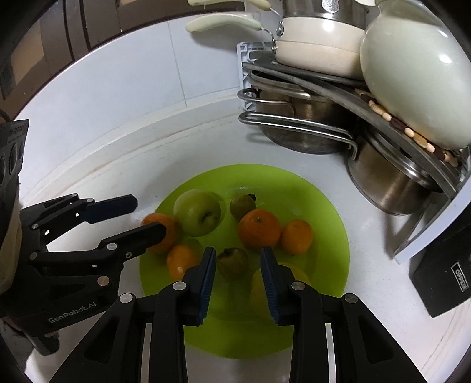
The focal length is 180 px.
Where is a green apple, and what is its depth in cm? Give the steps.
Position in the image: (197, 210)
Endpoints: (183, 193), (211, 231)
Size in pixels = sqrt((211 - 183)^2 + (231 - 193)^2) = 47 px
Real size: about 4.8 cm
Distance from the camera = focal length * real size / size in pixels = 180 * 4.8 / 47 = 18.4 cm
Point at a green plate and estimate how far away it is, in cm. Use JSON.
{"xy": [231, 331], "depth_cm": 12.7}
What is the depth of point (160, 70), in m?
0.255
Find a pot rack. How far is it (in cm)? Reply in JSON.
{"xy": [255, 56], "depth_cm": 26.6}
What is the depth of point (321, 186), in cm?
23.6
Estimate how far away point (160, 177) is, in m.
0.274
